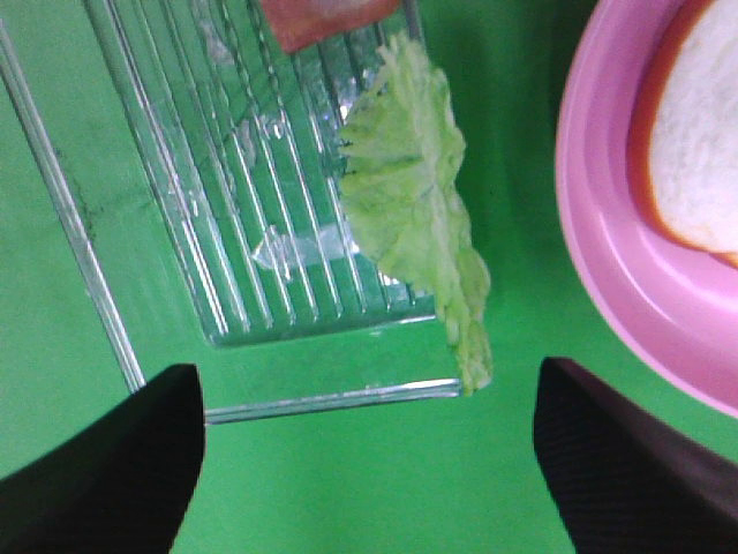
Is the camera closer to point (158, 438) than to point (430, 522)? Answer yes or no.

Yes.

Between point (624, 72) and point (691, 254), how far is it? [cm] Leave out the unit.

7

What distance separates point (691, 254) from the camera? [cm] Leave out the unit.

21

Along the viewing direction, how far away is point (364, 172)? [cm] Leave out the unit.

22

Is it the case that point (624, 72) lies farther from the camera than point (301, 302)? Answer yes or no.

No.

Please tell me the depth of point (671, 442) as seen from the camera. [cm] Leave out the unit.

8

